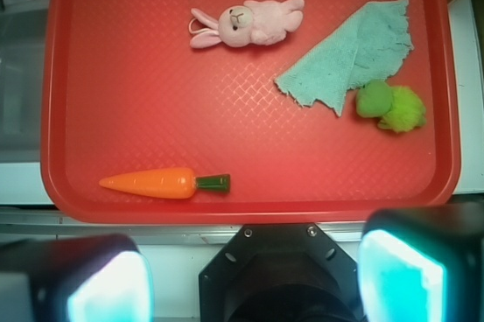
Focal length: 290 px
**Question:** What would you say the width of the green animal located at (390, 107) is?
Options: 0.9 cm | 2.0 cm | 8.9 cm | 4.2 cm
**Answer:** 4.2 cm

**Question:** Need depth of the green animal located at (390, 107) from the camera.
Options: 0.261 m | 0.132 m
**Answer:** 0.261 m

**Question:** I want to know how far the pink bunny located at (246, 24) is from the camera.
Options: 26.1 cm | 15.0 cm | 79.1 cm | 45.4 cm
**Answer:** 26.1 cm

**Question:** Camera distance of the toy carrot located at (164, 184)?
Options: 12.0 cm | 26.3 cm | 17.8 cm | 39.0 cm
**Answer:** 26.3 cm

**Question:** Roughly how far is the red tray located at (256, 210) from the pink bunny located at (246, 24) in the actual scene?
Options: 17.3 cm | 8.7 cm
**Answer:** 17.3 cm

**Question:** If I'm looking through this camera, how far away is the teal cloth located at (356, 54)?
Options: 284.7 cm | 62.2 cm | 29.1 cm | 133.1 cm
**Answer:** 29.1 cm

